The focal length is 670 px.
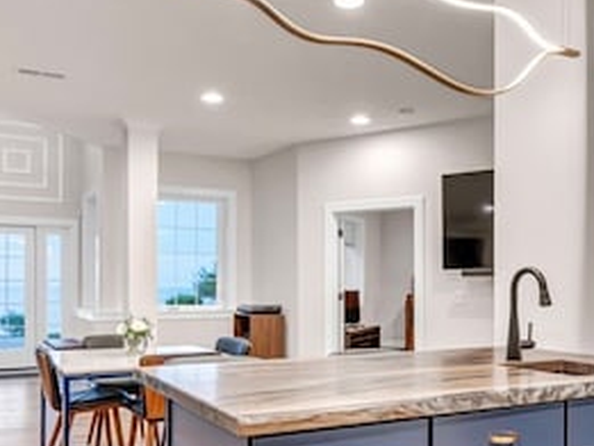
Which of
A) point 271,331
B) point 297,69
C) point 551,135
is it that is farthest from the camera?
point 271,331

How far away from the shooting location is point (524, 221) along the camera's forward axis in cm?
286

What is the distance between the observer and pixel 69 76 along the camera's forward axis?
5185 millimetres

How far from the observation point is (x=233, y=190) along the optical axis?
8.58 metres

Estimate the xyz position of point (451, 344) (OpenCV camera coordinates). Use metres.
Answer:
(1.48, 1.17, 6.30)

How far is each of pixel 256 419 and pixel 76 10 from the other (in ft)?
10.5

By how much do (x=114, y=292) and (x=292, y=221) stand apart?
2.14 metres

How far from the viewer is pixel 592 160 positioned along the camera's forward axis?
2662 millimetres

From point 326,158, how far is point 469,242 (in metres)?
2.15

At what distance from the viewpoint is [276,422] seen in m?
1.45

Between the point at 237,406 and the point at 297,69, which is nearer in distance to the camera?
the point at 237,406

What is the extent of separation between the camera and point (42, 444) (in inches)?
180

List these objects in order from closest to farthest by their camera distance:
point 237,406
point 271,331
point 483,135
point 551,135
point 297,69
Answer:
point 237,406, point 551,135, point 297,69, point 483,135, point 271,331

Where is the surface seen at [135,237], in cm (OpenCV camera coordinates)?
(-156, 16, 652)

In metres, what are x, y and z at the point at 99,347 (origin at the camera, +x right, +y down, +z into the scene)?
(-1.50, 0.95, 5.07)

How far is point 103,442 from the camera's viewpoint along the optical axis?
197 inches

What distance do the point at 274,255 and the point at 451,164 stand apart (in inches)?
102

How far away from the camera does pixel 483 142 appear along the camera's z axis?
627cm

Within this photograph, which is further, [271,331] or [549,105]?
[271,331]

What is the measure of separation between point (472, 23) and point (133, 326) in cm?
290

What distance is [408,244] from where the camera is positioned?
360 inches

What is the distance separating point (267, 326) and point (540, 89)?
211 inches

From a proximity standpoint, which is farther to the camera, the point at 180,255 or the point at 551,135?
the point at 180,255
